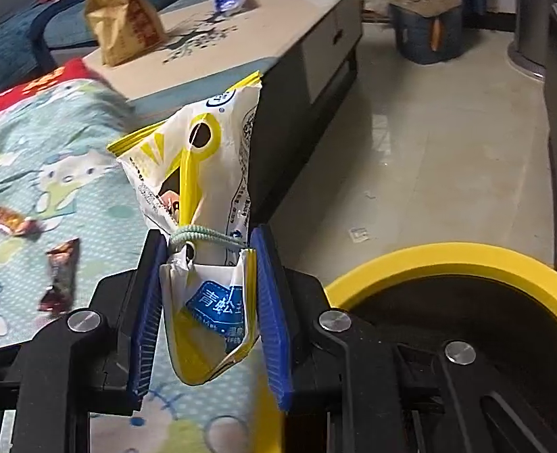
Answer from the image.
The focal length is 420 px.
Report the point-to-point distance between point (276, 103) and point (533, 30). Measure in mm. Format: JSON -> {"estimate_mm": 1167}
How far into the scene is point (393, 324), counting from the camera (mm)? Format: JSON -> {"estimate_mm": 356}
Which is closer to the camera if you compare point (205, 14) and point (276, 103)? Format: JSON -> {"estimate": "point (276, 103)"}
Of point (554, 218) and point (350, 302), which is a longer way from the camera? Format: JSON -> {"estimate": "point (554, 218)"}
